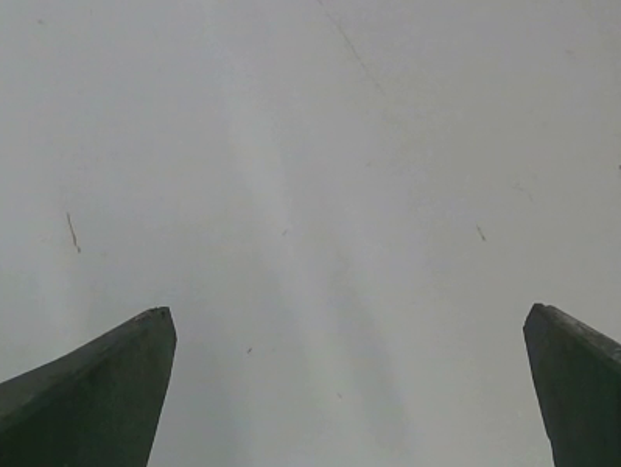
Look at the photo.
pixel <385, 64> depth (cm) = 39.9
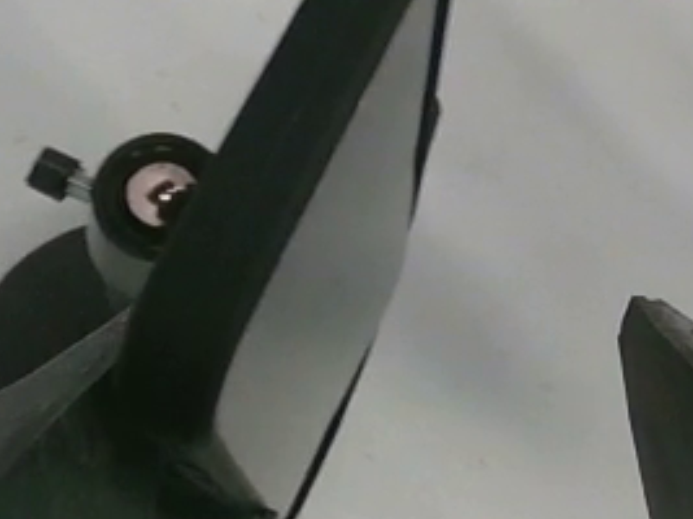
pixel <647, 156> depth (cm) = 43.9
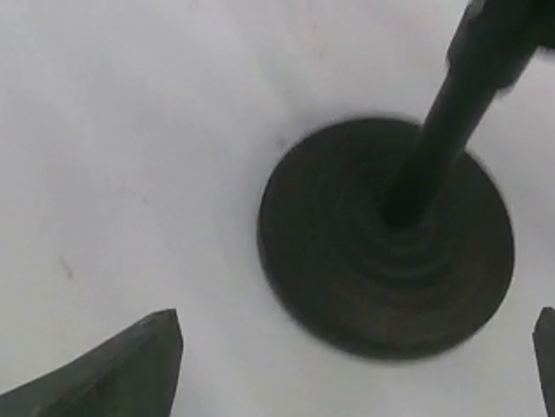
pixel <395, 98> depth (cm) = 33.4
